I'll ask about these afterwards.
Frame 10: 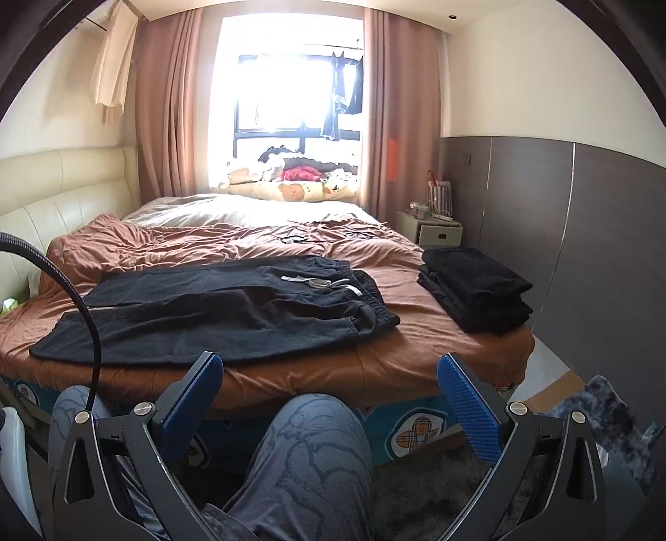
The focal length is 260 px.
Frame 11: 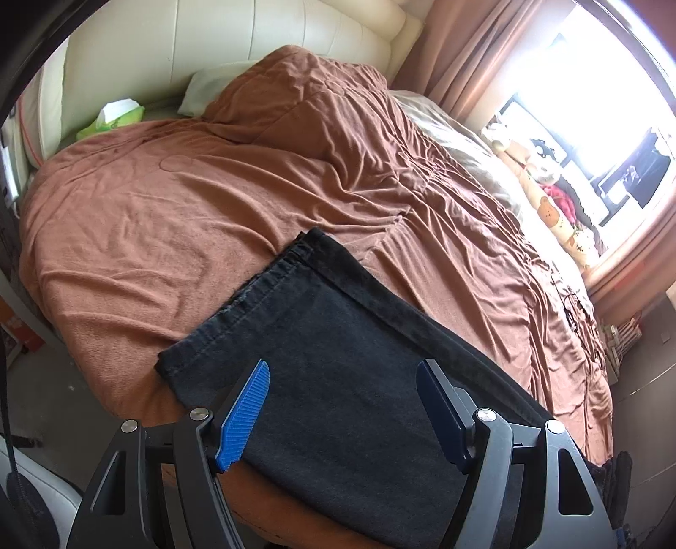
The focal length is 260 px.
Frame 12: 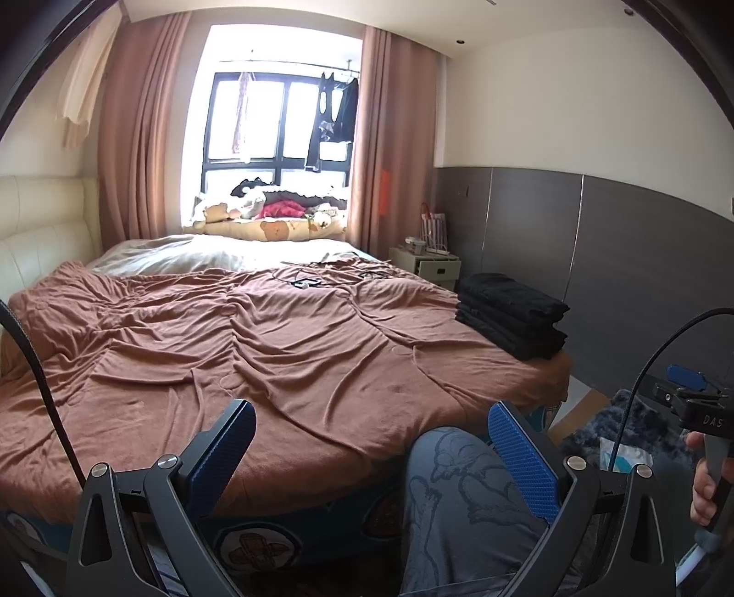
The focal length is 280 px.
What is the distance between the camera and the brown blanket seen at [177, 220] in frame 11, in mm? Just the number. 255
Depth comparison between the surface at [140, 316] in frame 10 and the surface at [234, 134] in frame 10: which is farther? surface at [234, 134] in frame 10
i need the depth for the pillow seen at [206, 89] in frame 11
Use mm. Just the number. 350
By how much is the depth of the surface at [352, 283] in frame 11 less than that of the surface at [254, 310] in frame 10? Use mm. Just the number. 277
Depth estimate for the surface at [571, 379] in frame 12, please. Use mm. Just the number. 1277
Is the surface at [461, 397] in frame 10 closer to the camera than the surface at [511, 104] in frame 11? yep
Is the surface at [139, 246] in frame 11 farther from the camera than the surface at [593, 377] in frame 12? nope
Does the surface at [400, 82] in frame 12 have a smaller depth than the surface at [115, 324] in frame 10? nope
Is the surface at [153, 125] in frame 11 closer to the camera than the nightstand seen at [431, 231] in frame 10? yep
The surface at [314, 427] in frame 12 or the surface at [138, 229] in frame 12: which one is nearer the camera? surface at [314, 427] in frame 12
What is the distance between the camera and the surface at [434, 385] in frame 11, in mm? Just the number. 91
